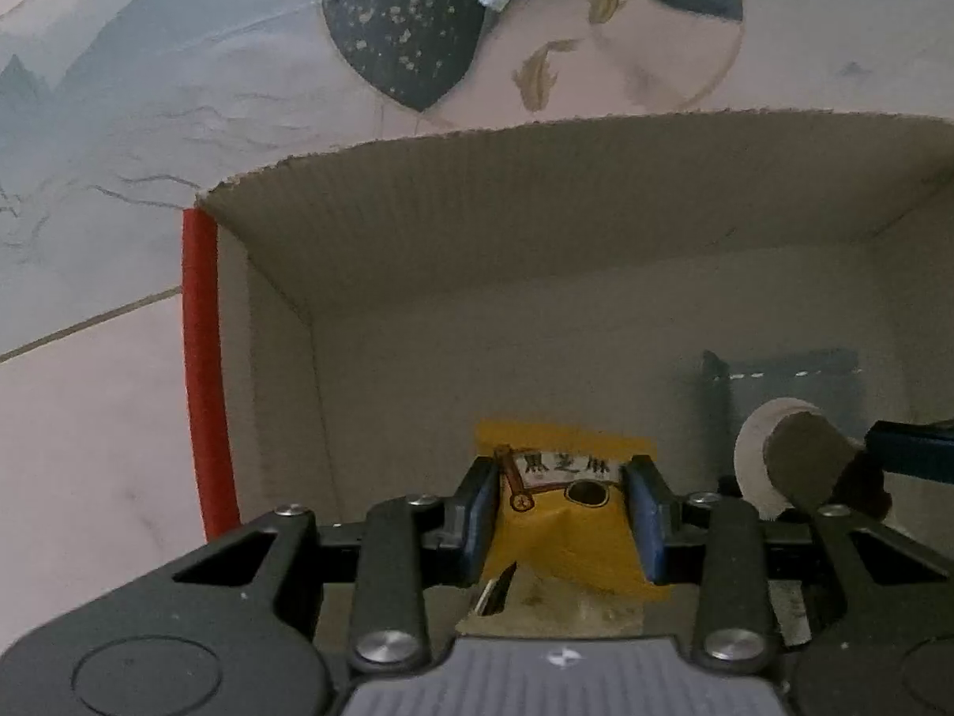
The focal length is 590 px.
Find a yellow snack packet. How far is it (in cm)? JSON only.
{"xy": [561, 522], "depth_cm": 13.4}
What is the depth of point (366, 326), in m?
0.234
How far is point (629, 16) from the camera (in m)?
0.291
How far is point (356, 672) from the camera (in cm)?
5.6
